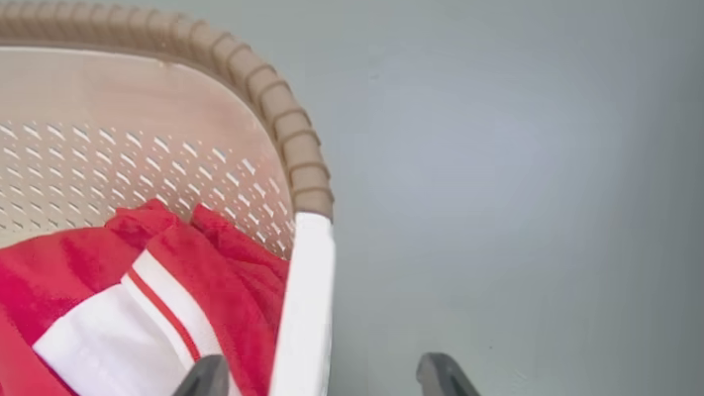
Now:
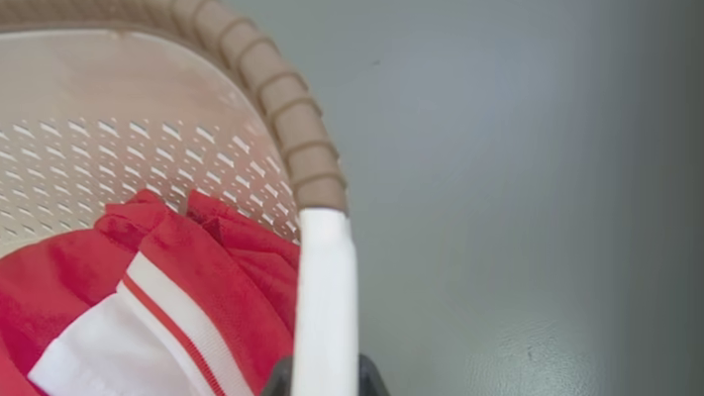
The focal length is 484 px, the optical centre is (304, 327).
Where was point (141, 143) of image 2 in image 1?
[160, 155]
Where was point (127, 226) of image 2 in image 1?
[136, 227]
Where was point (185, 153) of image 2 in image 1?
[198, 169]
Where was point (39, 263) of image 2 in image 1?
[50, 251]
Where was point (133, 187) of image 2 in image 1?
[143, 195]
